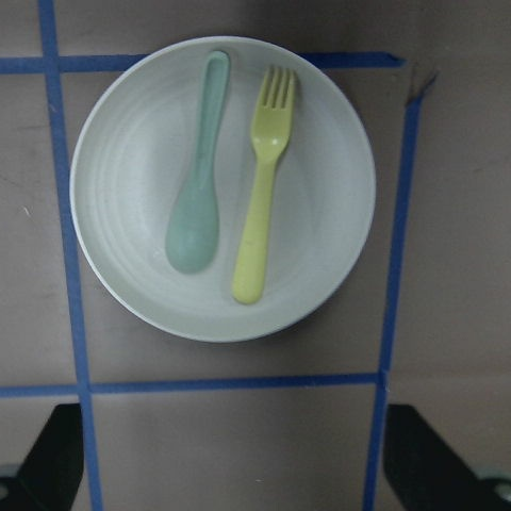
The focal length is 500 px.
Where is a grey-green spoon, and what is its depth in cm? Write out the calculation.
Position in the image: (192, 238)
Opposite edges: (184, 271), (229, 69)
Span in pixels = sqrt((229 - 184)^2 + (271 - 69)^2) = 207 px
True span: about 14.5 cm
Depth = focal length * true span / span in pixels = 500 * 14.5 / 207 = 35.0 cm
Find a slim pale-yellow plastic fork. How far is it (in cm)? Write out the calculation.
Position in the image: (272, 121)
Opposite edges: (240, 303), (281, 68)
Span in pixels = sqrt((281 - 240)^2 + (303 - 68)^2) = 239 px
True span: about 16.5 cm
Depth = focal length * true span / span in pixels = 500 * 16.5 / 239 = 34.5 cm
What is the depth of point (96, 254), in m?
0.347
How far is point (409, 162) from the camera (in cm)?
35.3
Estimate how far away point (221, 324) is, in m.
0.383
